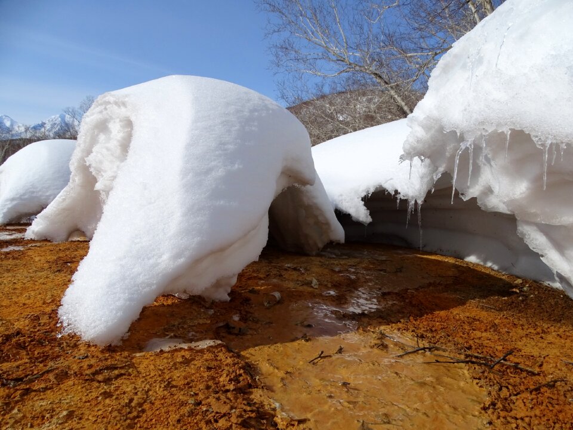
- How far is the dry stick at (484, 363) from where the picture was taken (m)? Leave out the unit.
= 1.65
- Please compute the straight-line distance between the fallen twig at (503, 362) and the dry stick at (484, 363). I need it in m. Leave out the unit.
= 0.07
